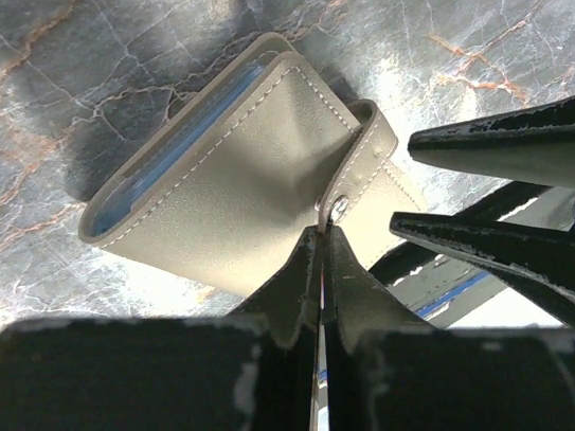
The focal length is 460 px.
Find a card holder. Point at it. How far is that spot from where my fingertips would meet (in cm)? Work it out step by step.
Where the fingertips would meet: at (323, 235), depth: about 14.9 cm
Card holder: at (267, 160), depth: about 12.6 cm
Forward = object depth - fingertip depth = 12.6 - 14.9 = -2.3 cm
Right of the fingertips: about -1.5 cm
Down from the fingertips: about -2.3 cm
Straight-line distance = sqrt(forward^2 + right^2 + down^2) = sqrt((-2.3)^2 + (-1.5)^2 + (-2.3)^2) = 3.6 cm
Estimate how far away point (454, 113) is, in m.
0.190
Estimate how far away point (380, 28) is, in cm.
14.2
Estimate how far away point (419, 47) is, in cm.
15.5
